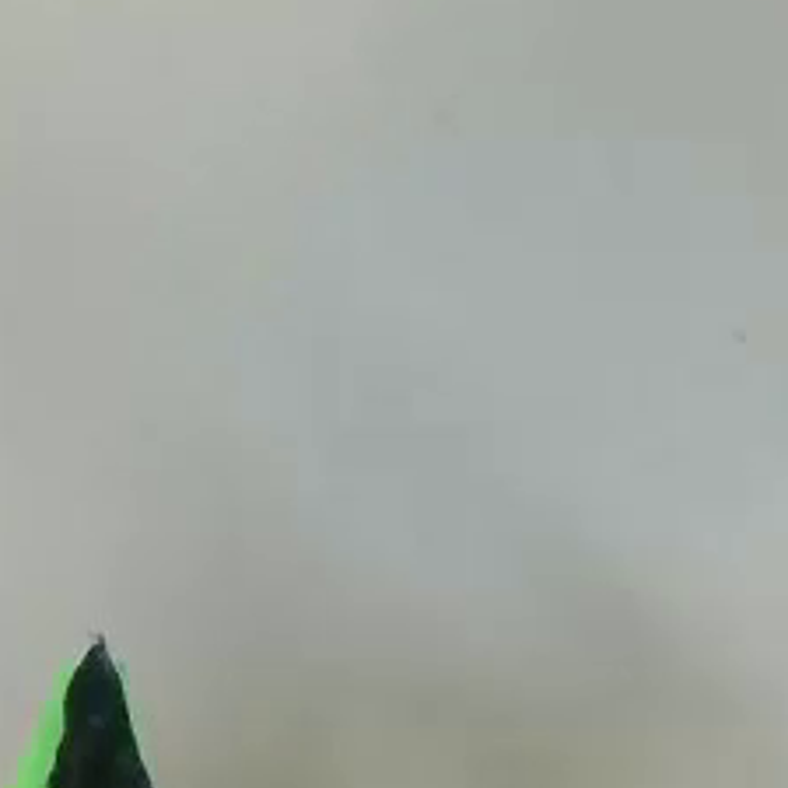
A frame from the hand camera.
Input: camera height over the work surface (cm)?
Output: 25.4
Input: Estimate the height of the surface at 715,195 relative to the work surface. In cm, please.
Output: 0.0
